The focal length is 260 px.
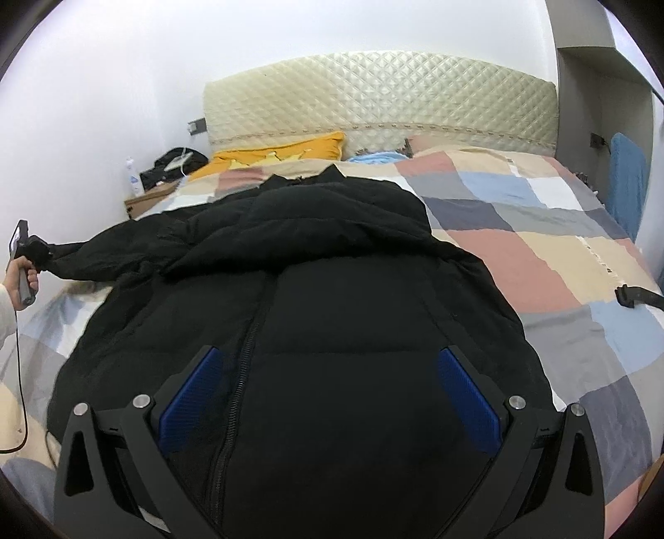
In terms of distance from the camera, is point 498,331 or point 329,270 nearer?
point 498,331

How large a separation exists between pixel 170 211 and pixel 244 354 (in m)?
0.487

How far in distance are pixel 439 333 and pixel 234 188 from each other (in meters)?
0.771

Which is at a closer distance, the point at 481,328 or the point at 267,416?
the point at 267,416

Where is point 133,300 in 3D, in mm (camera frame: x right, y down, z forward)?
(-300, 41, 302)

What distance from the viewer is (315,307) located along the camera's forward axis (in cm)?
25.8

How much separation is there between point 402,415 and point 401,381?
0.098 feet

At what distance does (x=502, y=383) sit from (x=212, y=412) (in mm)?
238

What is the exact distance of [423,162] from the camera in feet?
2.439

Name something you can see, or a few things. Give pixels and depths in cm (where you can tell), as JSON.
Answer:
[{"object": "cream quilted headboard", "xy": [373, 95], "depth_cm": 87.2}, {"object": "grey cabinet", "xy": [589, 83]}, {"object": "patchwork quilt", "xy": [539, 248], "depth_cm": 39.2}]

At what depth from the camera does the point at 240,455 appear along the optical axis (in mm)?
137

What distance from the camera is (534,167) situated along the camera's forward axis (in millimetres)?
625

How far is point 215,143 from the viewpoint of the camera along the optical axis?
3.582ft

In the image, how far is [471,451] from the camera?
122 millimetres

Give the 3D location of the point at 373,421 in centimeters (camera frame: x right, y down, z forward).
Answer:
(3.0, 10.2, 15.3)

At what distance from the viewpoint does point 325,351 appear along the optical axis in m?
0.210

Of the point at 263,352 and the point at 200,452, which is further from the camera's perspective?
the point at 263,352

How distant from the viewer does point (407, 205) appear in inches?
15.17
